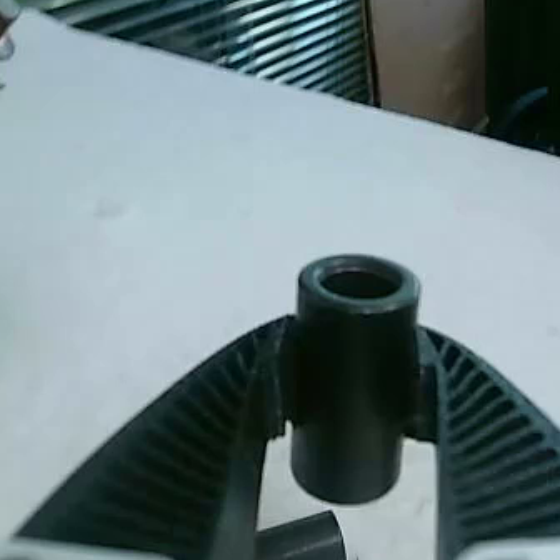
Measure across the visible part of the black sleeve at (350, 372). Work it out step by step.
Physical span ~ 4.2 cm
Edges: (349, 255), (353, 503)
Apparent span = sqrt((353 - 349)**2 + (503 - 255)**2) = 248 px
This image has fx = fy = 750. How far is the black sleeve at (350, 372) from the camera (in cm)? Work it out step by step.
Depth = focal length * physical span / apparent span = 750 * 4.2 / 248 = 12.7 cm
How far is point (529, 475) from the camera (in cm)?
9.2
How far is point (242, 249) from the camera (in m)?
0.389
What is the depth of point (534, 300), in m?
0.355
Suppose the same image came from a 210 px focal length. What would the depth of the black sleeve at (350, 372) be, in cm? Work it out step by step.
Depth = focal length * physical span / apparent span = 210 * 4.2 / 248 = 3.6 cm
